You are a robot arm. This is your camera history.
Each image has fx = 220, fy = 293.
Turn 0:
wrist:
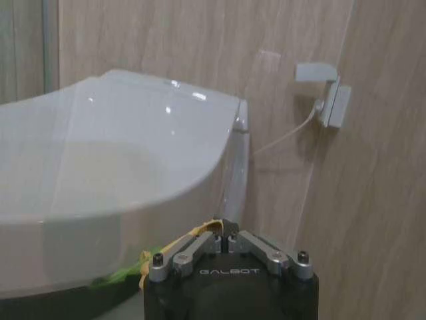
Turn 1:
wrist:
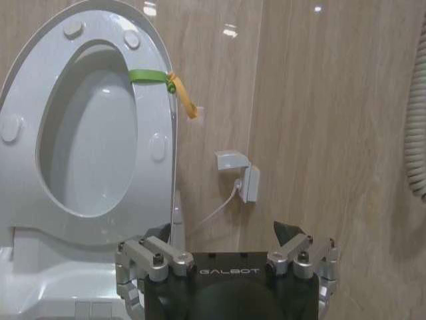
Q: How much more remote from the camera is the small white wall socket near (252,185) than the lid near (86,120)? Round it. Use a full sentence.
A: Depth-wise, the small white wall socket near (252,185) exceeds the lid near (86,120) by 21 cm.
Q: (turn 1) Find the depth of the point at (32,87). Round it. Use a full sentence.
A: In camera coordinates, the point at (32,87) has a depth of 45 cm.
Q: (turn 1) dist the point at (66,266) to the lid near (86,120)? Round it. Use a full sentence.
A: From the point at (66,266) to the lid near (86,120) it is 26 cm.
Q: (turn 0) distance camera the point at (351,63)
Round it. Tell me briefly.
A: The camera depth at the point at (351,63) is 57 cm.
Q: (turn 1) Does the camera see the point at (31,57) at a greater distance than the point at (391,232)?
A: yes
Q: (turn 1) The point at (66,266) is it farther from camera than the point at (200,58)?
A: no
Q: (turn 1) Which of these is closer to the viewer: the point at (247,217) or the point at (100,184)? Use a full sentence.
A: Between the point at (247,217) and the point at (100,184), the lens is nearest to the point at (100,184).
